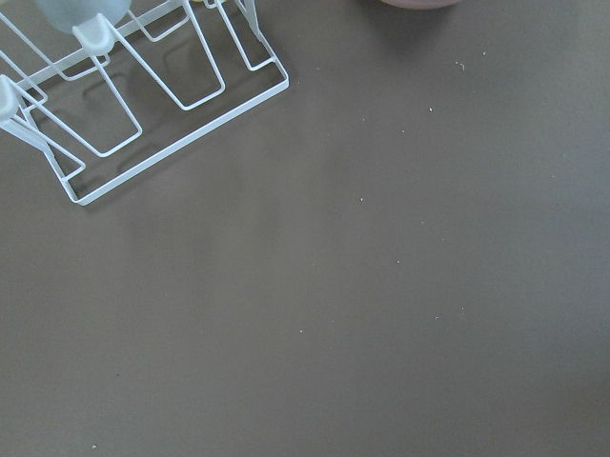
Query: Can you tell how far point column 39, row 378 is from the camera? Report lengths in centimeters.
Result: 38.6 centimeters
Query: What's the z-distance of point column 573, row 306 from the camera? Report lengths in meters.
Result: 0.400 meters
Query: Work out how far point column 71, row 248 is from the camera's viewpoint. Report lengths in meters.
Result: 0.402 meters
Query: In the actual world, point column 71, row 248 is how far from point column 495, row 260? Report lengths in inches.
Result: 15.2 inches
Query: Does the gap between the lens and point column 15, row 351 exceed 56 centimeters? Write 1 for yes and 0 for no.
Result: 0
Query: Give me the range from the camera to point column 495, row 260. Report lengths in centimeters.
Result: 40.5 centimeters
